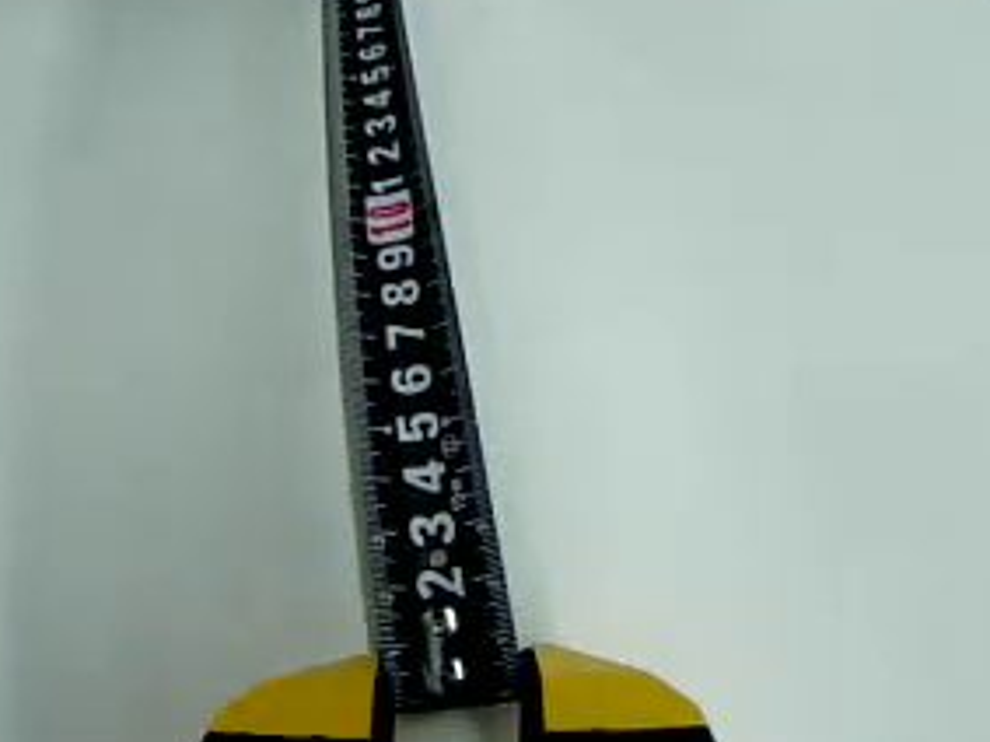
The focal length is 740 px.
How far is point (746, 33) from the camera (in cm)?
21.3
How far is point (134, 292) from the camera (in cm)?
17.2
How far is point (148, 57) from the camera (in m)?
0.219
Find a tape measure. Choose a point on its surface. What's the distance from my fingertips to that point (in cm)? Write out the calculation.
Where the fingertips would meet: at (486, 649), depth ≈ 12.5 cm
Tape measure: at (446, 645), depth ≈ 11.4 cm
Forward = object depth - fingertip depth = 11.4 - 12.5 = -1.1 cm
Right of the fingertips ≈ -0.7 cm
Down from the fingertips ≈ -0.6 cm
Total distance = √(forward² + right² + down²) = √((-1.1)² + (-0.7)² + (-0.6)²) = 1.4 cm
